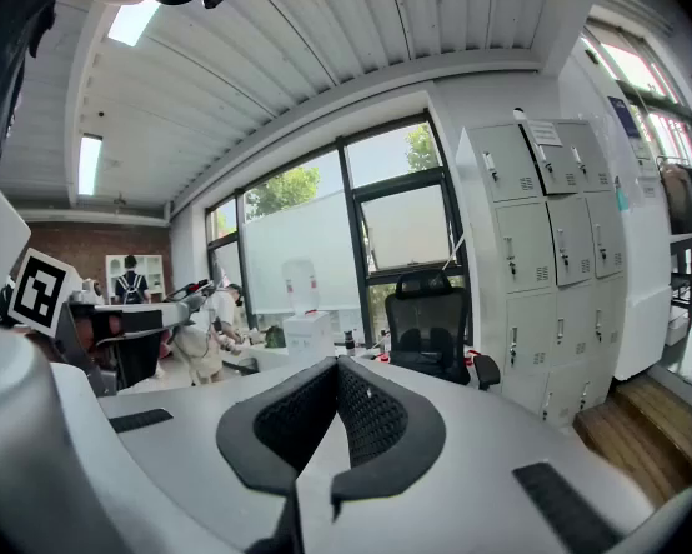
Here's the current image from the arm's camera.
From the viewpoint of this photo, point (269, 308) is 233 cm away.
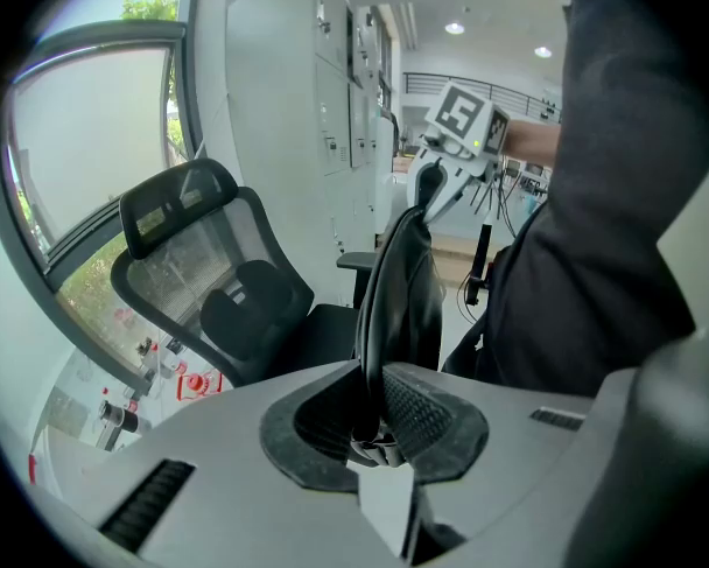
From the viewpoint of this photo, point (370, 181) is 115 cm away.
